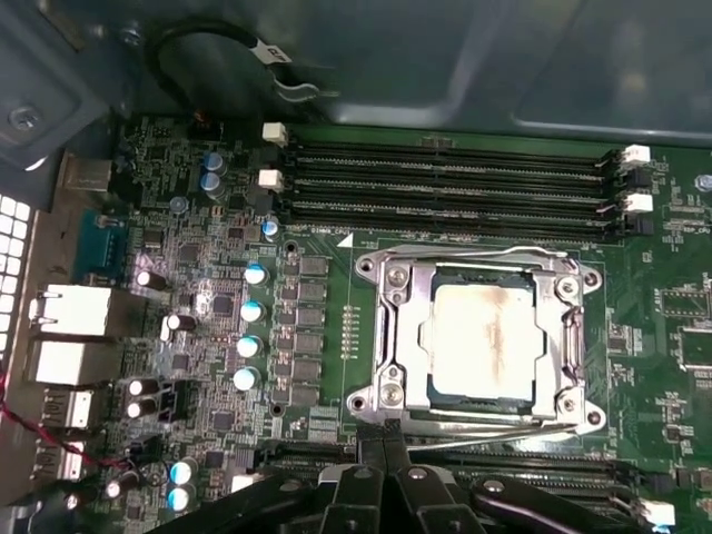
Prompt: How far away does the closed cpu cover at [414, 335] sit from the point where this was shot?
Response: ~0.173 m

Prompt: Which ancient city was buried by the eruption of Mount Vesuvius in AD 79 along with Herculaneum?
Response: Pompeii

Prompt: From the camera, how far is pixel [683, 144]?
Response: ~0.194 m

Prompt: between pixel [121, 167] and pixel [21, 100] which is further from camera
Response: Pixel [121, 167]

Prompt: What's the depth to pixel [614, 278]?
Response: ~0.184 m

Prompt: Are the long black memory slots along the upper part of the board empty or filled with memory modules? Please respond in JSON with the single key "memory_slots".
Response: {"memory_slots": "empty"}

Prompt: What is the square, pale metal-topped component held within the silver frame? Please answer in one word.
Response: Processor

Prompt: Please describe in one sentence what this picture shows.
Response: The picture shows a green computer motherboard inside a metal case, viewed from above, with a processor in its socket, memory slots and a black gripper at the bottom edge.

